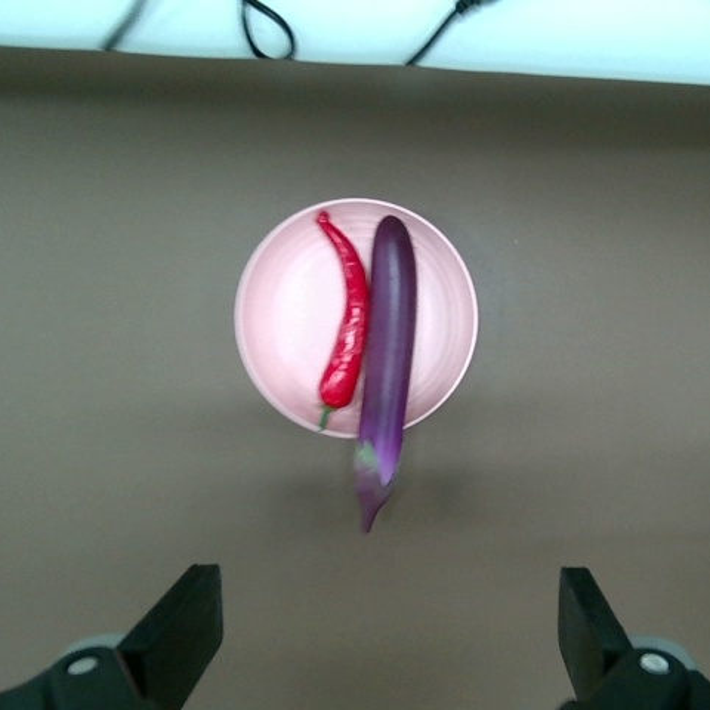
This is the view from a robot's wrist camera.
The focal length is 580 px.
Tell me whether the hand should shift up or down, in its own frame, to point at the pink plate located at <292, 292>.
up
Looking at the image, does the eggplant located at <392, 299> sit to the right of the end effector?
no
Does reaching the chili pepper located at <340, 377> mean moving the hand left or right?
left
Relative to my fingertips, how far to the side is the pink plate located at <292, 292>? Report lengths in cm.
left by 10.6 centimeters
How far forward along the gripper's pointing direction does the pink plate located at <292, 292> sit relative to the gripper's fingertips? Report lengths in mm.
330 millimeters
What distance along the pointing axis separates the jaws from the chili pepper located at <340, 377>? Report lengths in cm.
30.7 centimeters
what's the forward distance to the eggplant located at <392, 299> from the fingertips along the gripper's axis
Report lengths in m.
0.293 meters
